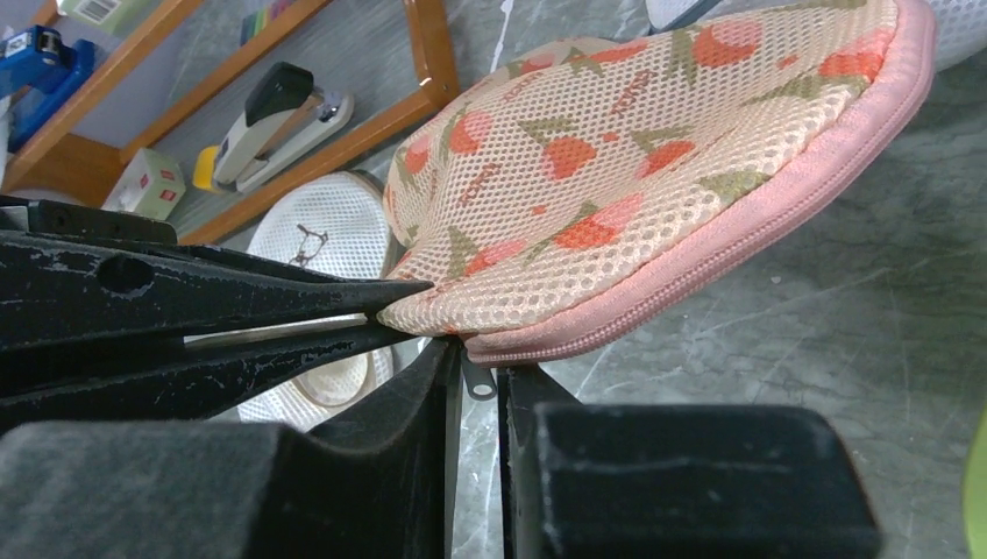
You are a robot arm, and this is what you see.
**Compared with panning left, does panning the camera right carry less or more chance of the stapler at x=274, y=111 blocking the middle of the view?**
less

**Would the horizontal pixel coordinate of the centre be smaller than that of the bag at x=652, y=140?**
yes

